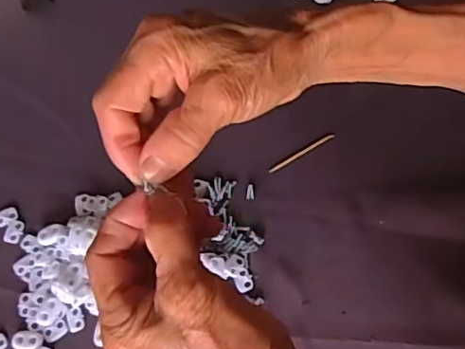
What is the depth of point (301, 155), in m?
0.448
